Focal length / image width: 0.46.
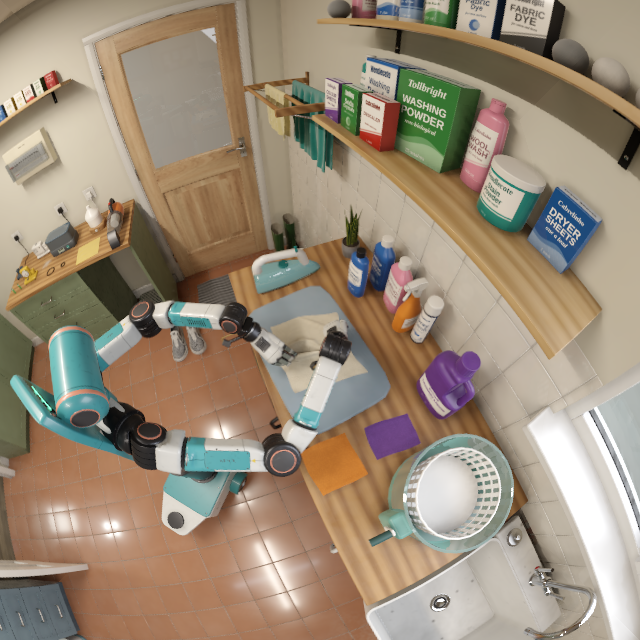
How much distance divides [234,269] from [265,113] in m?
1.302

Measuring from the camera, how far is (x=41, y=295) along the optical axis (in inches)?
49.54

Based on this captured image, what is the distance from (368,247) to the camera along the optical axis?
131.8 centimetres

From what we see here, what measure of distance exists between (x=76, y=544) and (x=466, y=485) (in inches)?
95.98

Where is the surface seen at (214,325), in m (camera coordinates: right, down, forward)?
(-0.308, 0.016, 0.827)

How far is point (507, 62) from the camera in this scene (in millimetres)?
348

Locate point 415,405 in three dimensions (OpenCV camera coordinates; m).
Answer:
(0.310, 0.278, 0.900)

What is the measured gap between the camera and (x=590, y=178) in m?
0.326

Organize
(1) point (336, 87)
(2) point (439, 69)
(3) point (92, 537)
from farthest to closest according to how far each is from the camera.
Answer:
(3) point (92, 537), (1) point (336, 87), (2) point (439, 69)

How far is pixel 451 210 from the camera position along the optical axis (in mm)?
517

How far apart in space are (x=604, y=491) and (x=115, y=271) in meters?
2.923

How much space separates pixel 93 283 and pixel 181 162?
0.967 m

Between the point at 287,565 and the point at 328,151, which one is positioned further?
the point at 287,565

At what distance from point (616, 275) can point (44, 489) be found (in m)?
3.168

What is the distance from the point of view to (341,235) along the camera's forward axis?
1.567m

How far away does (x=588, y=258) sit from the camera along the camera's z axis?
1.295 feet

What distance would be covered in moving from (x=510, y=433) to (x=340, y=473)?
1.823 ft

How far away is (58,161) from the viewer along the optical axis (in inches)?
43.68

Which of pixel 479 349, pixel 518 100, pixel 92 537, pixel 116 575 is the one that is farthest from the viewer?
pixel 92 537

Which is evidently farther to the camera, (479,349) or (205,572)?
(205,572)

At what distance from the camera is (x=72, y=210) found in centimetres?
140.3

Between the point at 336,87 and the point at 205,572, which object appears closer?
the point at 336,87

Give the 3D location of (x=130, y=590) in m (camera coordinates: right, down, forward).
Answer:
(-1.208, 1.725, 1.026)
